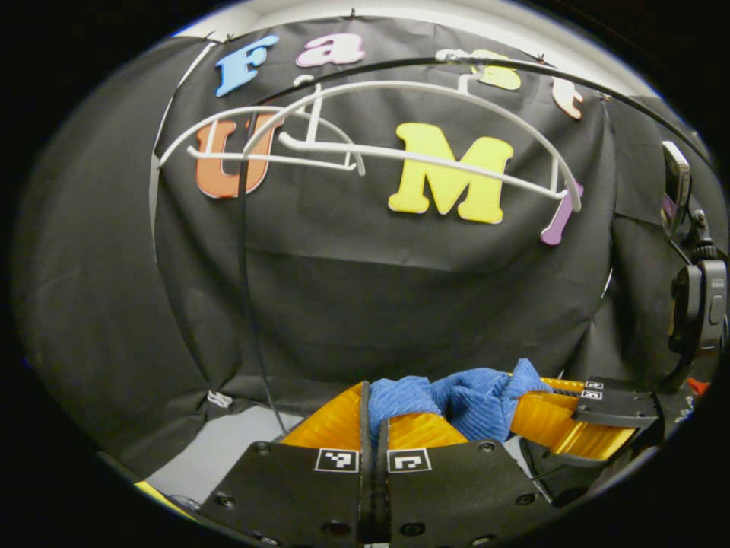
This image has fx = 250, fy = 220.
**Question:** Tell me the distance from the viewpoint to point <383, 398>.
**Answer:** roughly 11.1 centimeters

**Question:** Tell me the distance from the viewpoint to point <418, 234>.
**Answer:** roughly 61.7 centimeters

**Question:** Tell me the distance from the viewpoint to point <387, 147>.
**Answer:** roughly 56.6 centimeters

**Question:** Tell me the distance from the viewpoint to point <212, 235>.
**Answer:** roughly 63.6 centimeters

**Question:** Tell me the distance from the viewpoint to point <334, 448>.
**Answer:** roughly 6.8 centimeters

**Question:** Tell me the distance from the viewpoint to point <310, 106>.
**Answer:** roughly 52.1 centimeters

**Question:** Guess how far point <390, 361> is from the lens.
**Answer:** roughly 72.5 centimeters

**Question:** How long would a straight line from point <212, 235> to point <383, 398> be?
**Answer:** roughly 74.2 centimeters

